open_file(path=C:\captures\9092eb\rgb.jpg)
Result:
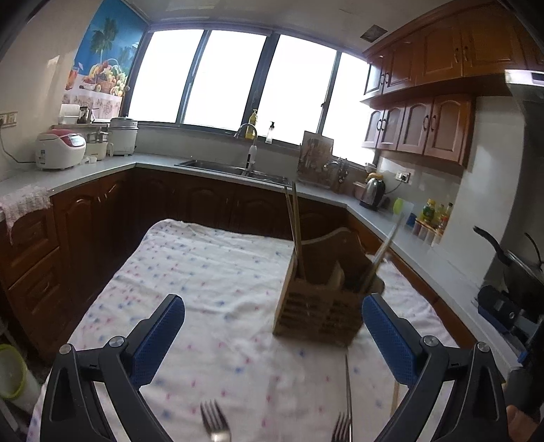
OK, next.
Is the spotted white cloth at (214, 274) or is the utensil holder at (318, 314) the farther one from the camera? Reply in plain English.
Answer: In this photo, of the spotted white cloth at (214, 274) and the utensil holder at (318, 314), the more distant one is the spotted white cloth.
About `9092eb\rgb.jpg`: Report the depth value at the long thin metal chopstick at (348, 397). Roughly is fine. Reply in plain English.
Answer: The camera is separated from the long thin metal chopstick at (348, 397) by 22 centimetres.
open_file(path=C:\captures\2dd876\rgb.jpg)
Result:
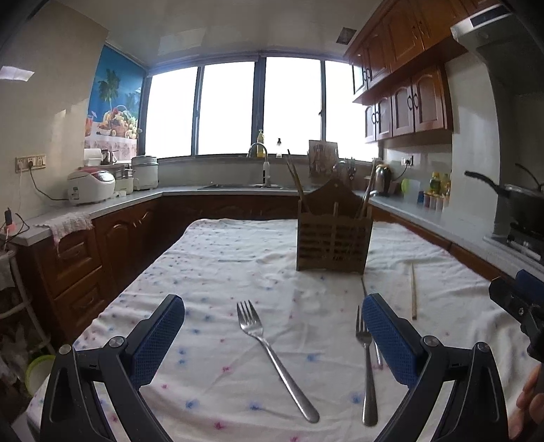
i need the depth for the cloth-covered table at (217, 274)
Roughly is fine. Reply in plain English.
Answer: Looking through the camera, the cloth-covered table at (217, 274) is about 39 centimetres away.
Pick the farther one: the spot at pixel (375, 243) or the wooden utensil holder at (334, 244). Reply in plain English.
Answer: Of the pair the spot at pixel (375, 243) and the wooden utensil holder at (334, 244), the one farther out is the spot at pixel (375, 243).
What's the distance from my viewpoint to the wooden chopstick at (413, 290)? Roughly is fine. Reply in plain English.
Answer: The wooden chopstick at (413, 290) lies at roughly 33 centimetres from the camera.
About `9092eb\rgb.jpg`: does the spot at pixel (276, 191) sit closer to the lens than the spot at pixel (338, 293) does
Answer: no
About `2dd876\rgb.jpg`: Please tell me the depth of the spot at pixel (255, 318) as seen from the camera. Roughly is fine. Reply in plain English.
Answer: Relative to the camera, the spot at pixel (255, 318) sits at a depth of 27 centimetres.
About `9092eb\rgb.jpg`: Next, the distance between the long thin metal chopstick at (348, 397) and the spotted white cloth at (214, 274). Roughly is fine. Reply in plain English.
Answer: The straight-line distance between the long thin metal chopstick at (348, 397) and the spotted white cloth at (214, 274) is 35 centimetres.
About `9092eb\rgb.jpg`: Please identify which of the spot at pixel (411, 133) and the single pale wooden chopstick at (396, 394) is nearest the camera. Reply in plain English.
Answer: Looking at the spot at pixel (411, 133) and the single pale wooden chopstick at (396, 394), the camera sits closer to the single pale wooden chopstick at (396, 394).
